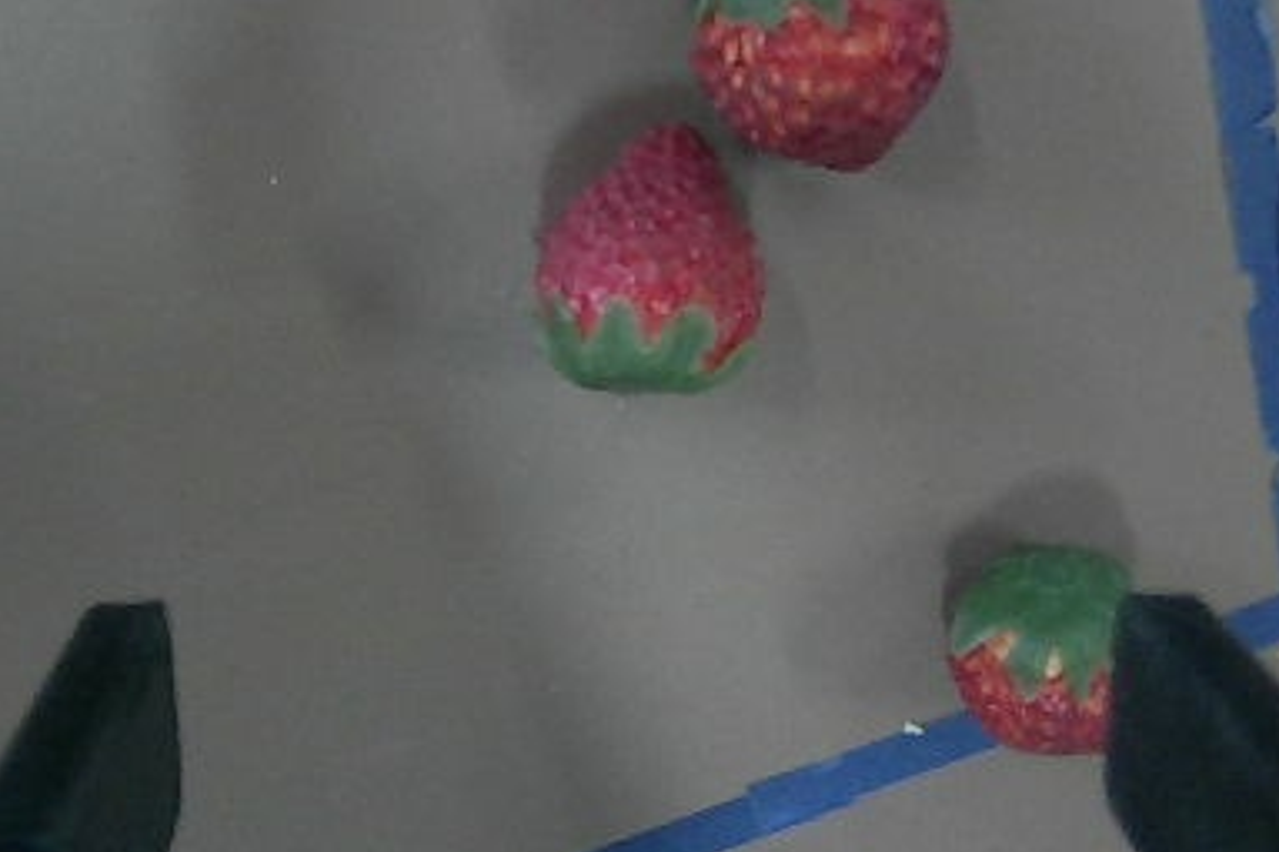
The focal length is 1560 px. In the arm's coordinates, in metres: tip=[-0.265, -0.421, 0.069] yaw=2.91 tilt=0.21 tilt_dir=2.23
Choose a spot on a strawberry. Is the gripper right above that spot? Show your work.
Strawberry: at (816, 15)
Where the gripper would land: (537, 366)
Offset right in the image ≈ 0.030 m
Offset up in the image ≈ 0.054 m
Image right, in the arm's axes = (cos(yaw), sin(yaw)) = (cos(2.91), sin(2.91)) = (-0.973, 0.230)
Image up, in the arm's axes = (-sin(yaw), cos(yaw)) = (-0.230, -0.973)
Move = offset right × image right + offset up × image up = 0.030 × (-0.973, 0.230) + 0.054 × (-0.230, -0.973) = (-0.042, -0.046) m
New position = tip + move = (-0.265, -0.421) + (-0.042, -0.046) = (-0.307, -0.467) m
Length of the move = √((-0.042)² + (-0.046)²) = 0.062 m
Lined up (within 0.02 m)? 0.062 ≥ 0.02, so no
